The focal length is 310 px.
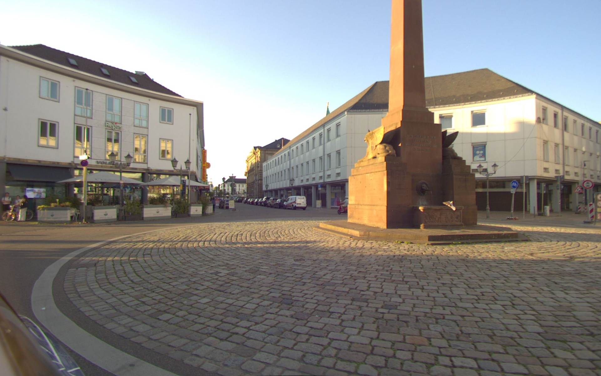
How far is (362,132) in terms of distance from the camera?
3724 centimetres

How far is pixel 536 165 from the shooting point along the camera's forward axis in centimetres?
3065

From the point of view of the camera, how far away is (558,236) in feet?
35.2

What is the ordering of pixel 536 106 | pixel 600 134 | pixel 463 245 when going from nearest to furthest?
pixel 463 245, pixel 536 106, pixel 600 134

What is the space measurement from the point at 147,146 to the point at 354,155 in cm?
2238

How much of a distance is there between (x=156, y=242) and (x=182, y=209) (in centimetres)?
1333

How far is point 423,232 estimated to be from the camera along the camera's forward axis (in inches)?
357

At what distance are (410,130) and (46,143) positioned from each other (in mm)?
27758

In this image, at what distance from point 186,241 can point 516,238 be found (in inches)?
401

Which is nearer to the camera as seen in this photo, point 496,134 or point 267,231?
point 267,231

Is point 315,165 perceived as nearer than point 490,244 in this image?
No

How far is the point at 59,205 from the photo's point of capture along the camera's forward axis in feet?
68.9

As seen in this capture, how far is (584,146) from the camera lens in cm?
3867

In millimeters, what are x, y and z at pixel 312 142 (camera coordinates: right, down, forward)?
(2605, -6879, 49687)

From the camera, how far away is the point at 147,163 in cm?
2974

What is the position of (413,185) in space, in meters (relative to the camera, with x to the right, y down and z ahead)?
(3.85, -0.04, 10.27)

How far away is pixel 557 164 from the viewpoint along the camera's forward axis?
33542 millimetres

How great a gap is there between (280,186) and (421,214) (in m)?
61.5

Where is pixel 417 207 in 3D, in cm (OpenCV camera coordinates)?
(391, 64, 1006)

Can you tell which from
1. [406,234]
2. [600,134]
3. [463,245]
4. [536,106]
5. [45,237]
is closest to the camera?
[463,245]

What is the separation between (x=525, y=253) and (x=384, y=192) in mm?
4081

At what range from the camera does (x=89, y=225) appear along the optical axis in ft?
62.3
